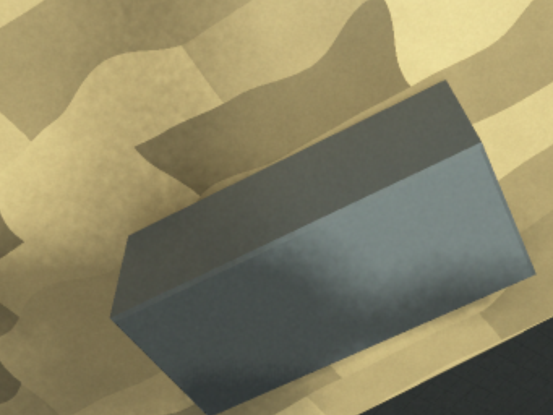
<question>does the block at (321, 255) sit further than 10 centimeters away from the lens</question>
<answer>Yes.</answer>
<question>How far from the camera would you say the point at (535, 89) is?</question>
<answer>21.2 centimeters.</answer>
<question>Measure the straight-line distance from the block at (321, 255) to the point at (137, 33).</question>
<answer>7.9 centimeters.</answer>
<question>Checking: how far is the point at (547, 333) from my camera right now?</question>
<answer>27.2 centimeters.</answer>
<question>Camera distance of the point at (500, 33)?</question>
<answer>20.2 centimeters.</answer>
